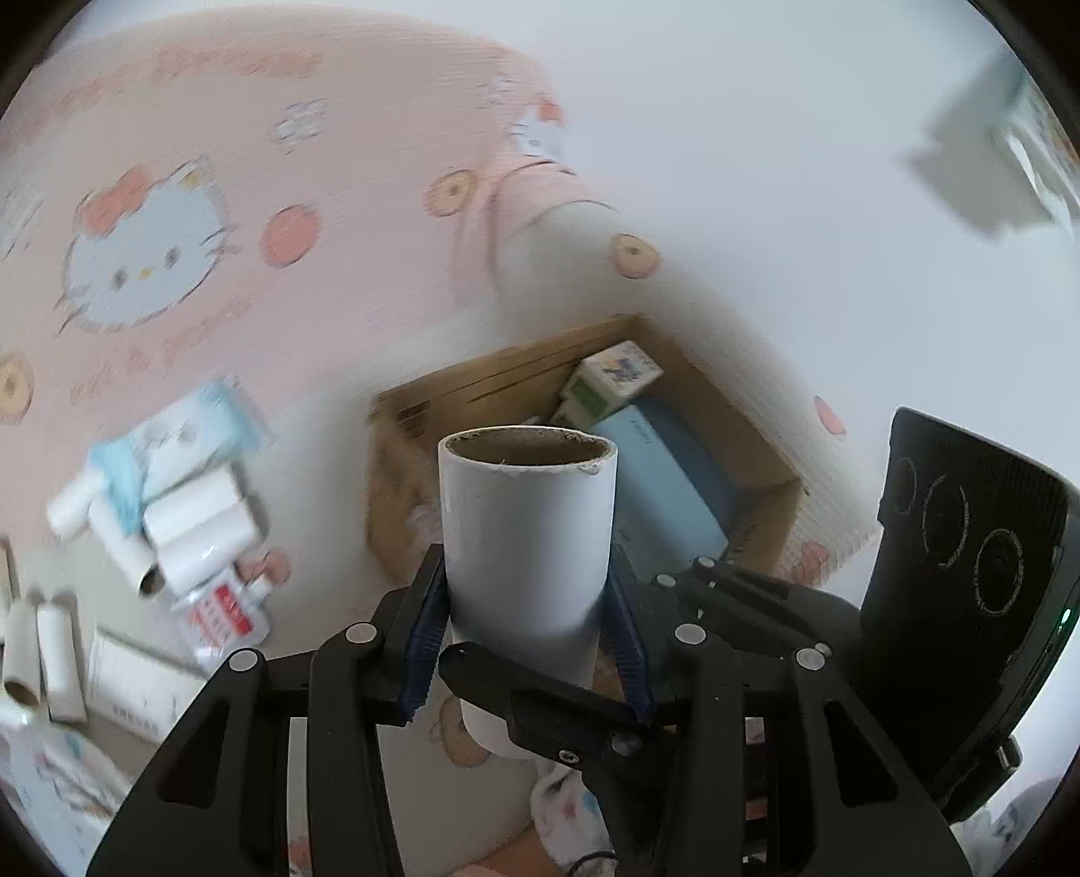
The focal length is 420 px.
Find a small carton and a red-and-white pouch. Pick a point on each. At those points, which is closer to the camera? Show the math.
Small carton: at (609, 384), depth ≈ 33.4 cm
Red-and-white pouch: at (223, 607), depth ≈ 25.0 cm
Compare the depths: 25.0 < 33.4
Closer to the camera: red-and-white pouch
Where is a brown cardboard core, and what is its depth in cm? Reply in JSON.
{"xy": [526, 540], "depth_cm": 9.3}
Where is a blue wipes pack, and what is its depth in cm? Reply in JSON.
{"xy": [175, 438], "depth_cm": 26.5}
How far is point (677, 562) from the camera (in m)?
0.304
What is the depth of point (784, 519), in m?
0.303
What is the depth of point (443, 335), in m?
0.529
